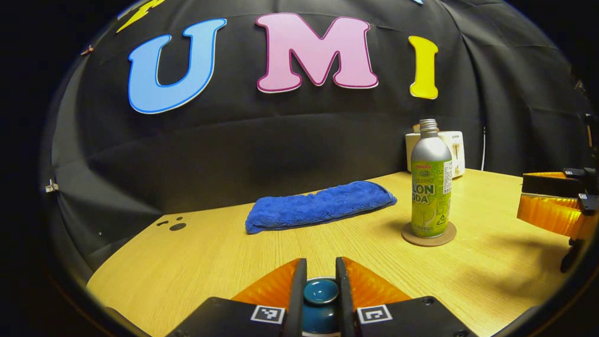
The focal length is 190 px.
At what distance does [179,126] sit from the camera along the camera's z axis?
0.462 m

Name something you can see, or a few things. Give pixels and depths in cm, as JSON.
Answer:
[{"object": "blue towel", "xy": [321, 205], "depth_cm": 44.5}, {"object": "teacup lid", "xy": [321, 292], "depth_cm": 9.4}]

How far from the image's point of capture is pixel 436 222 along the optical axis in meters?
0.215

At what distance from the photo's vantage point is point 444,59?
19.64 inches

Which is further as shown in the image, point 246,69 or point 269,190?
point 269,190

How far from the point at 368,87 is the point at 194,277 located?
708 mm

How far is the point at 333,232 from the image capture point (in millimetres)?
345

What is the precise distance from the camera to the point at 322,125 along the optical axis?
0.566m

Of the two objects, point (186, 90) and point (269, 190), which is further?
point (269, 190)

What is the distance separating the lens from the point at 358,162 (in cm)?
63.8

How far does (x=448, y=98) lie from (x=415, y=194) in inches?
26.24

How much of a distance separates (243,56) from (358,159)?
1.739ft

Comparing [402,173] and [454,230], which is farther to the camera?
[402,173]

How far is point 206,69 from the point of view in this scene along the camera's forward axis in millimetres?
415

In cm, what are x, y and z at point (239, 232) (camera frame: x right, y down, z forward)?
(-14.5, 16.6, 41.2)

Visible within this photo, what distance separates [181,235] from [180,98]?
41.7cm

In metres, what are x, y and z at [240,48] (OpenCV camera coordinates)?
(-0.183, -0.385, 0.422)

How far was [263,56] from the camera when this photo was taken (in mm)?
448
